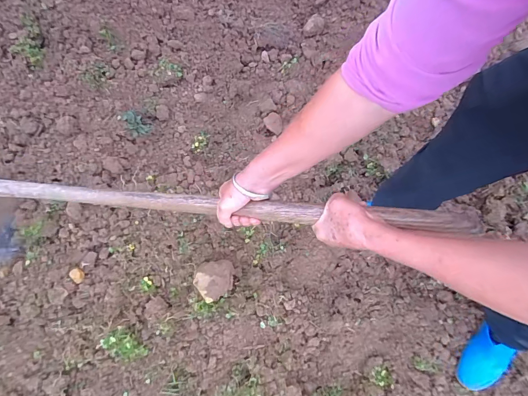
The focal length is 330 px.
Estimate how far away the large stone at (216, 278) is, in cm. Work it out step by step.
Endpoints: (212, 260), (212, 303)
Physical span ≈ 11.3 cm
Span in the image = 303 − 260 = 43 px
Depth = focal length × physical span ÷ span in the image = 330 × 11.3 ÷ 43 = 86.7 cm
